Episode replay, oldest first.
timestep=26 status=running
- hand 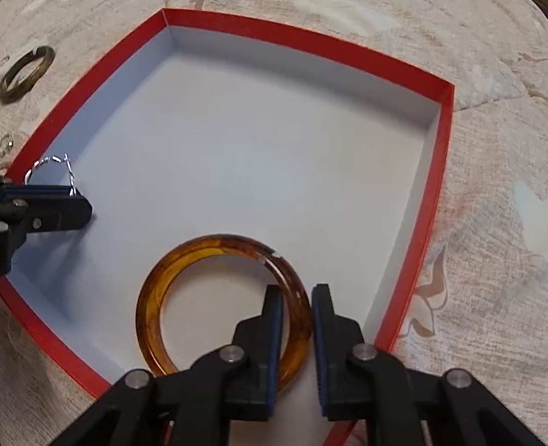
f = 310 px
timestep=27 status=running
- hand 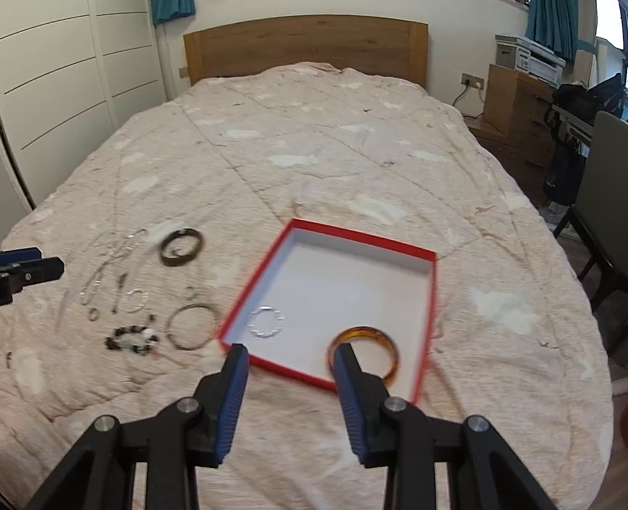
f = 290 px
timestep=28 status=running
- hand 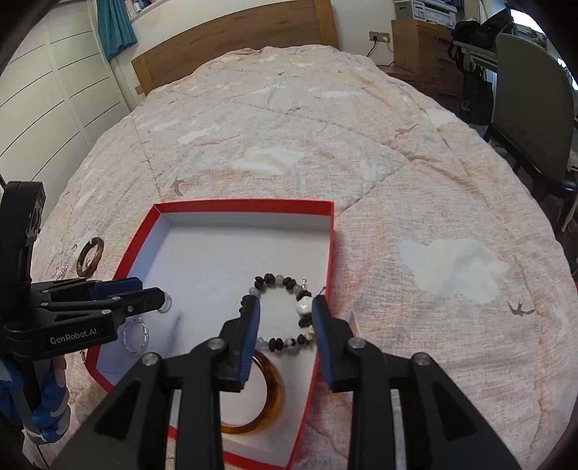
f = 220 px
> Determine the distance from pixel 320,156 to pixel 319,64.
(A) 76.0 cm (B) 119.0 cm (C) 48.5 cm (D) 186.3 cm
A
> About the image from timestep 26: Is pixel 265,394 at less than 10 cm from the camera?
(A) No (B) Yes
B
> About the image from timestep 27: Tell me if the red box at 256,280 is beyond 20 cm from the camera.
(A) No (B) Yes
B
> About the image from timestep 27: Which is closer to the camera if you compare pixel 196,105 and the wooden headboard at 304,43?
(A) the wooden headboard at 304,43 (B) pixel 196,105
B
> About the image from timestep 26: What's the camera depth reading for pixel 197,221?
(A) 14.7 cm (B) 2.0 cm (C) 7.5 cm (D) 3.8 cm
A
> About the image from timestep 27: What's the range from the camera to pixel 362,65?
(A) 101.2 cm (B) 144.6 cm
B
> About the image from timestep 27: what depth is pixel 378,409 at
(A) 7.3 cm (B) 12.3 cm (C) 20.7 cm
A
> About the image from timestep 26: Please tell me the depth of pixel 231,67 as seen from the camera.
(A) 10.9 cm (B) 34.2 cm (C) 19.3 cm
C
